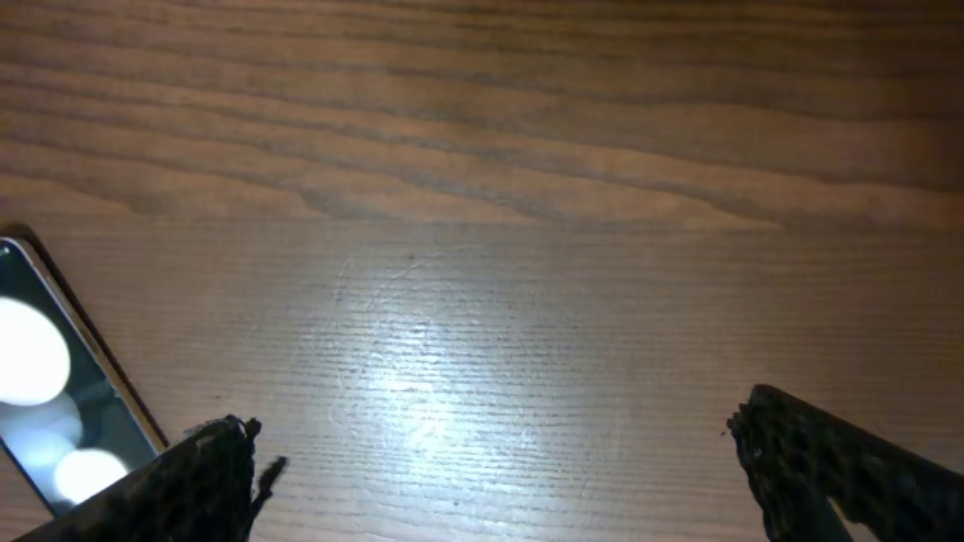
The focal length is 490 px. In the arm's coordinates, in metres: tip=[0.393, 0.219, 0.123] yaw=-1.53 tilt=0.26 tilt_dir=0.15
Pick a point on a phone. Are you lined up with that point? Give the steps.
Phone: pixel (82, 437)
Spot straight below the gripper: (487, 297)
Error right in the image: about -0.197 m
Error up in the image: about -0.072 m
Image right, in the arm's axes = (cos(yaw), sin(yaw)) = (cos(-1.53), sin(-1.53)) = (0.041, -0.999)
Image up, in the arm's axes = (-sin(yaw), cos(yaw)) = (0.999, 0.041)
Move = error right * image right + error up * image up = -0.197 * (0.041, -0.999) + (-0.072) * (0.999, 0.041) = (-0.080, 0.194) m
Target = tip + move = (0.393, 0.219) + (-0.080, 0.194) = (0.313, 0.413) m
Distance to move = sqrt((-0.080)^2 + 0.194^2) = 0.210 m
Lined up (within 0.02 m)? 0.210 >= 0.02, so no
